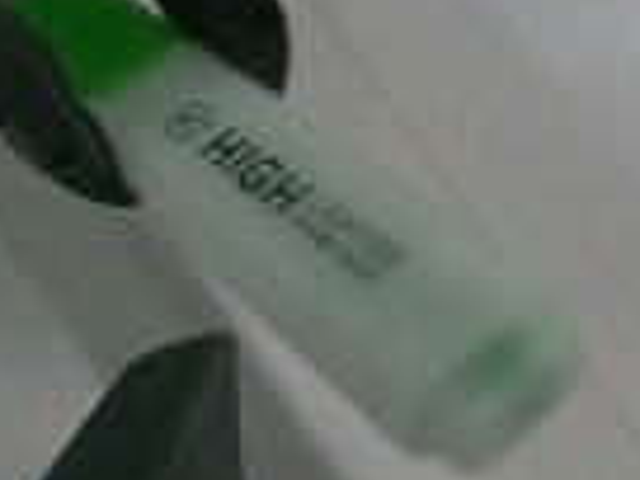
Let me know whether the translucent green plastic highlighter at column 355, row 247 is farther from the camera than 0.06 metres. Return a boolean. true
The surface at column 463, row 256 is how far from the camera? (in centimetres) 11.9 centimetres
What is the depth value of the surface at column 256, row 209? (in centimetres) 13.3 centimetres
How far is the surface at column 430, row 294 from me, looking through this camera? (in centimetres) 11.7 centimetres
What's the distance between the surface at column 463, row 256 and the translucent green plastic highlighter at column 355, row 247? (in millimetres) 14 millimetres
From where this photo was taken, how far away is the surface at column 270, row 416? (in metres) 0.179 metres
